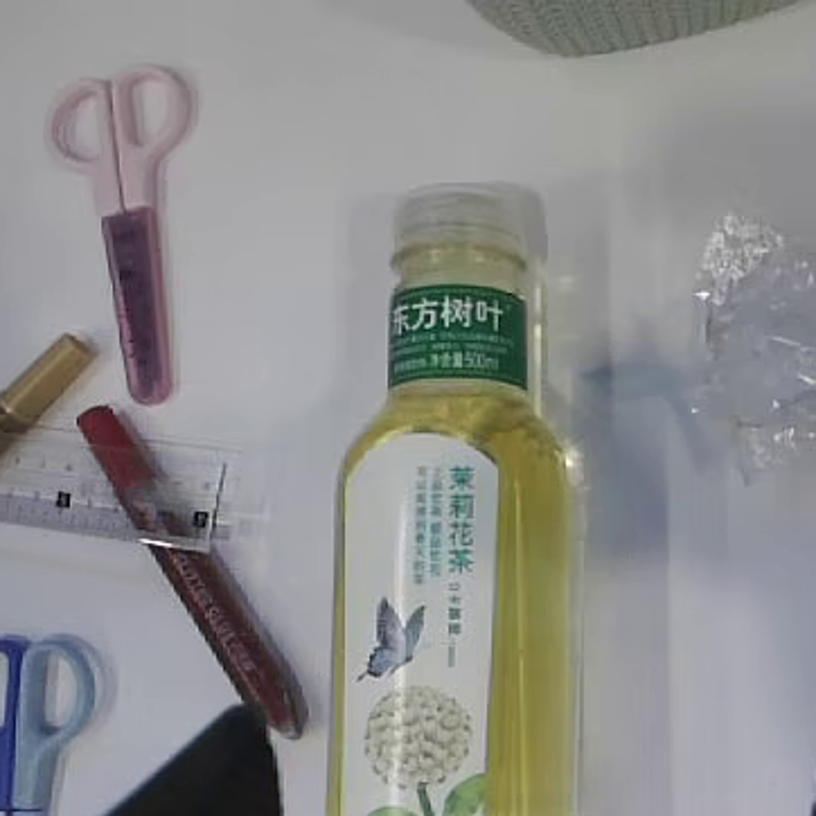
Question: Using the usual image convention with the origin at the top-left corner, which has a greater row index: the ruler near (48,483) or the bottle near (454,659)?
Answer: The bottle

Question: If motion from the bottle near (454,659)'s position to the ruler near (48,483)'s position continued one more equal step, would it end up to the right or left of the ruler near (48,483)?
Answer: Left

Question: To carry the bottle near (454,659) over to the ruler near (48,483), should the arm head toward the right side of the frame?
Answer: No

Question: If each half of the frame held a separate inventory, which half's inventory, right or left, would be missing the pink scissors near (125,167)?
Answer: Right

